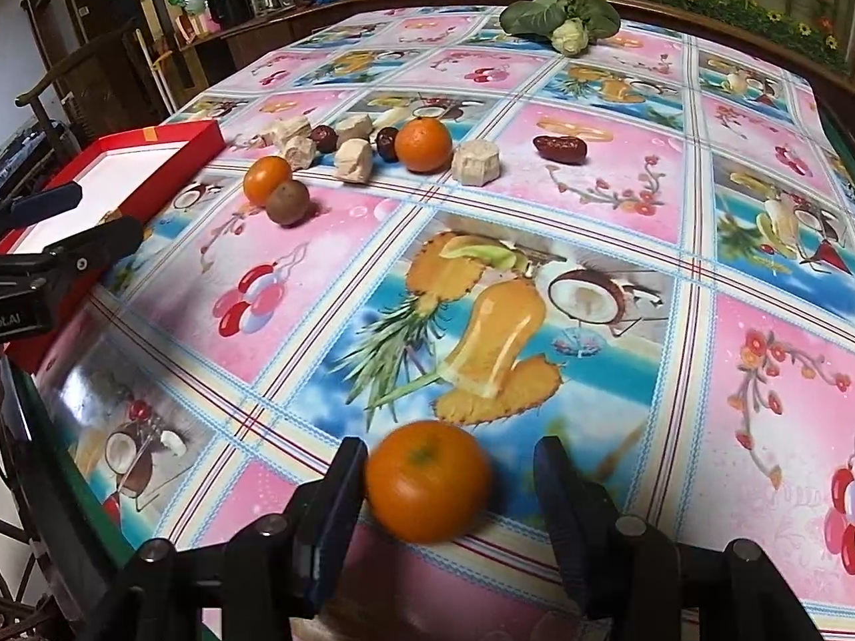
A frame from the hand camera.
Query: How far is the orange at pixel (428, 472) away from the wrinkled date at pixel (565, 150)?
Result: Around 7.8 inches
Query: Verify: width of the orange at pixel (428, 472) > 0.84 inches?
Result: Yes
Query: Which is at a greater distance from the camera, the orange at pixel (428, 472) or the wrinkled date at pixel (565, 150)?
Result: The wrinkled date
